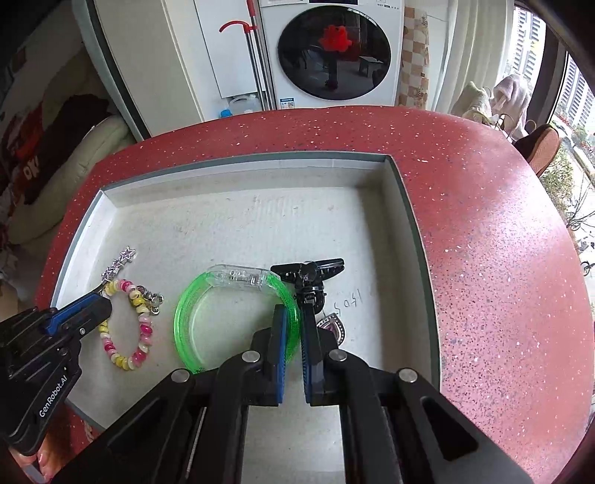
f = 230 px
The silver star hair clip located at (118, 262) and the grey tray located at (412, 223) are 9.1 inches apart.
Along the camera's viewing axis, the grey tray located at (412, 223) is 4.7 inches out.
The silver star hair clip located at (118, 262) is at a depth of 6.4 inches.
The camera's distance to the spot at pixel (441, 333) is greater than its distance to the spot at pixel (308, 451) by 1.0 inches.
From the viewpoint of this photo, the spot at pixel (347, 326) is 5.0 inches away.
